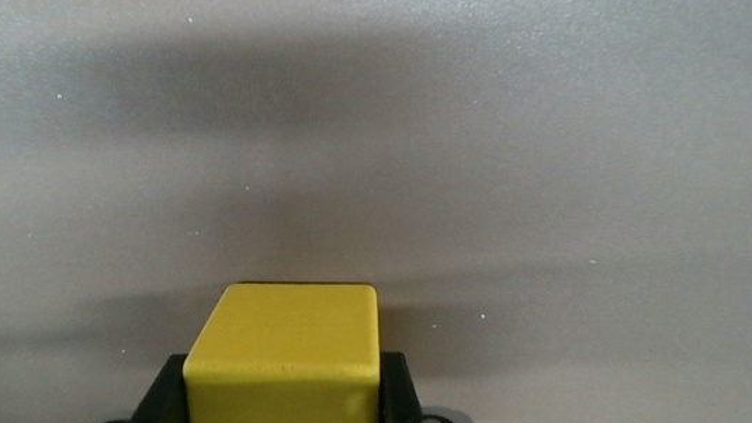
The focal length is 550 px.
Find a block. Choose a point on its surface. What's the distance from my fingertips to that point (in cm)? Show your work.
Where the fingertips would meet: pixel (286, 381), depth ≈ 16.4 cm
Block: pixel (281, 387), depth ≈ 13.5 cm
Ahead = object depth − fingertip depth = 13.5 − 16.4 = -2.9 cm
Right of the fingertips ≈ 0.1 cm
Down from the fingertips ≈ -0.9 cm
Total distance = √(ahead² + right² + down²) = √((-2.9)² + 0.1² + (-0.9)²) = 3.0 cm
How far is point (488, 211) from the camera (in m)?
0.169
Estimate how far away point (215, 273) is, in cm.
18.3
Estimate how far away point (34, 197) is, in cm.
18.2
